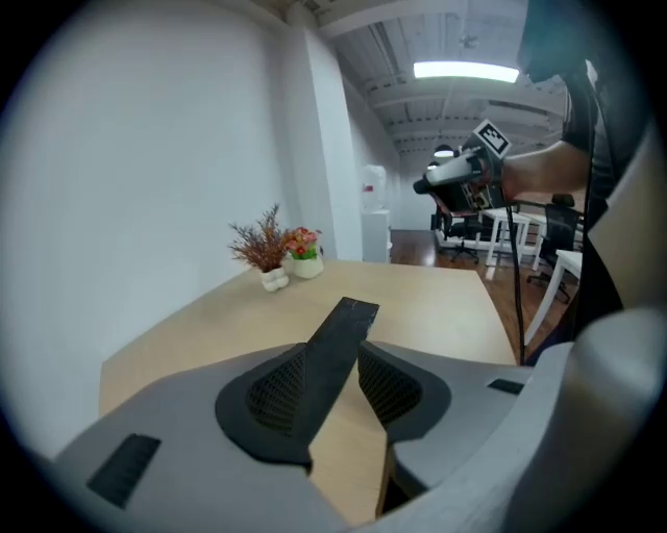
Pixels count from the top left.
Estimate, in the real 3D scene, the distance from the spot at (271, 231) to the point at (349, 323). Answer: About 366 mm
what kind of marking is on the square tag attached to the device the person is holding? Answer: it has a blocky black and white pattern, like a fiducial marker.
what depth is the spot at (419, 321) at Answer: About 329 mm
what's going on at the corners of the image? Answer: they're dark and rounded off
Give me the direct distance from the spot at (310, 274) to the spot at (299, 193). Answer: About 759 mm
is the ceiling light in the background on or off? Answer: it's on
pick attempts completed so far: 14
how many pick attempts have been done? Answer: 14 pick attempts
